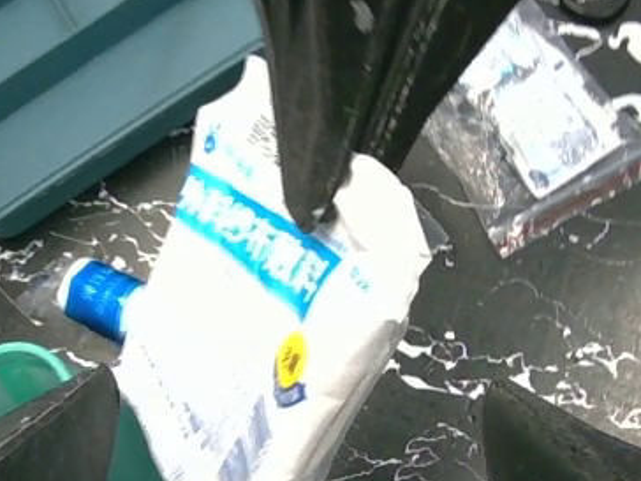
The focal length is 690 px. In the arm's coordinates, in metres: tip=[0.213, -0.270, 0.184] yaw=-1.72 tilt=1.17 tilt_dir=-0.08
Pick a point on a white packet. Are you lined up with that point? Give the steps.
White packet: at (268, 328)
Going straight down, the gripper lands at: (296, 395)
Error right in the image ≈ -0.006 m
Error up in the image ≈ 0.015 m
Image right, in the arm's axes = (cos(yaw), sin(yaw)) = (cos(-1.72), sin(-1.72)) = (-0.149, -0.989)
Image up, in the arm's axes = (-sin(yaw), cos(yaw)) = (0.989, -0.149)
Move = error right × image right + error up × image up = -0.006 × (-0.149, -0.989) + 0.015 × (0.989, -0.149) = (0.016, 0.004) m
New position = tip + move = (0.213, -0.270) + (0.016, 0.004) = (0.229, -0.266) m
Length of the move = √(0.016² + 0.004²) = 0.016 m
Lined up (within 0.02 m)? 0.016 < 0.02, so yes
